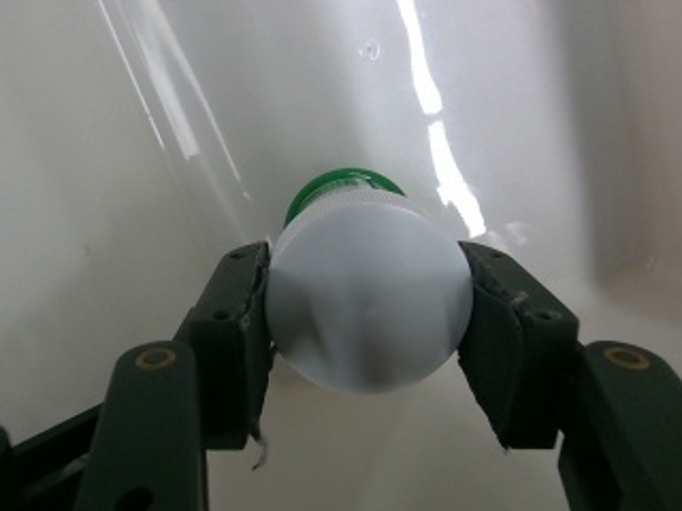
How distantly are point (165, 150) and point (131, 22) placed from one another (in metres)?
0.040

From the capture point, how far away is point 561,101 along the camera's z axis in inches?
6.03

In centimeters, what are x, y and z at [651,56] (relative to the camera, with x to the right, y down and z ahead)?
(9.8, -6.3, 15.0)

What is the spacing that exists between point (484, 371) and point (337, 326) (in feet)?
0.091

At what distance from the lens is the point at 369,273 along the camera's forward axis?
0.085 meters

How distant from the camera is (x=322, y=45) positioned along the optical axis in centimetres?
14.6

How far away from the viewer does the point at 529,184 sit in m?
0.160

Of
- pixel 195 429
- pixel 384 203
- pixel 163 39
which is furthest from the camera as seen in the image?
pixel 163 39

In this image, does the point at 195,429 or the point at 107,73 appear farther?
the point at 107,73

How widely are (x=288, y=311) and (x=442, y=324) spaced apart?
0.029 meters

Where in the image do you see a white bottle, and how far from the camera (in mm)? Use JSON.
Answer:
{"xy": [365, 265], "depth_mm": 85}

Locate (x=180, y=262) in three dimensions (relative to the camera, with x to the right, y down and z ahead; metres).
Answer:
(-0.057, 0.003, 0.161)

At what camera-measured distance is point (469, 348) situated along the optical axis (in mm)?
90

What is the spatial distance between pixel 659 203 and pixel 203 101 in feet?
0.516

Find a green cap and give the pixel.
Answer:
[325,182]

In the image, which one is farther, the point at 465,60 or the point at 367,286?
the point at 465,60

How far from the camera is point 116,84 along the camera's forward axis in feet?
0.479

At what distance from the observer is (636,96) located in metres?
0.153

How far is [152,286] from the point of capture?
16.1 cm
